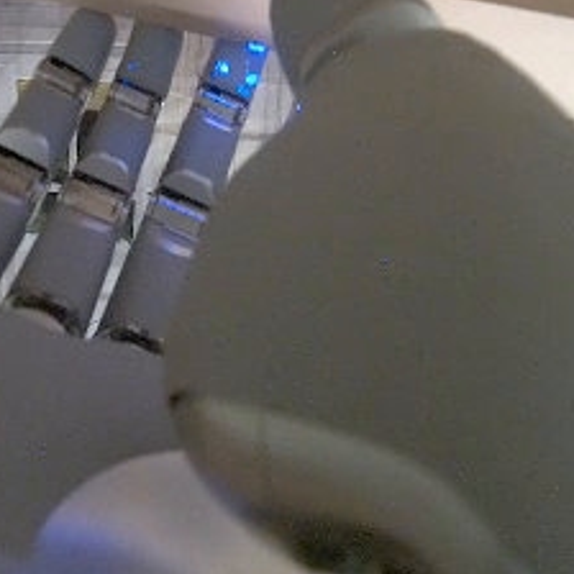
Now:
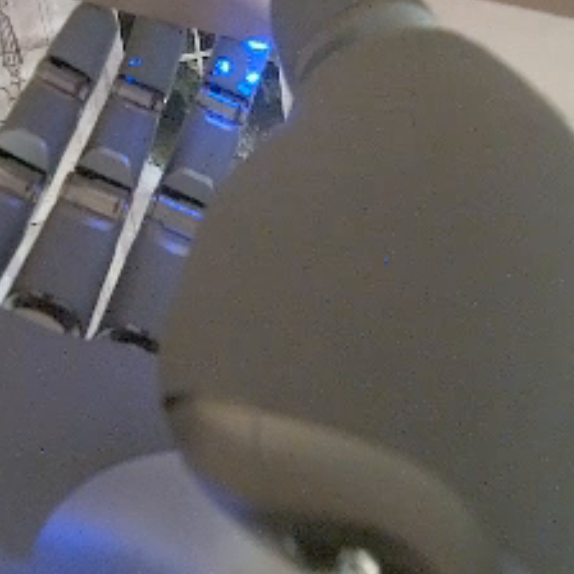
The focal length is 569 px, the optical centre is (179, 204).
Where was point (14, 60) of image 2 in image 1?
hidden
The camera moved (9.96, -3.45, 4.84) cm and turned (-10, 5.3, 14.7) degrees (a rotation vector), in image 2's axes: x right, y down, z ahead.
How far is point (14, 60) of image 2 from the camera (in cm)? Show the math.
Match in image 1: hidden, so can't triangulate
Depth by eye ≈ 59.2 cm
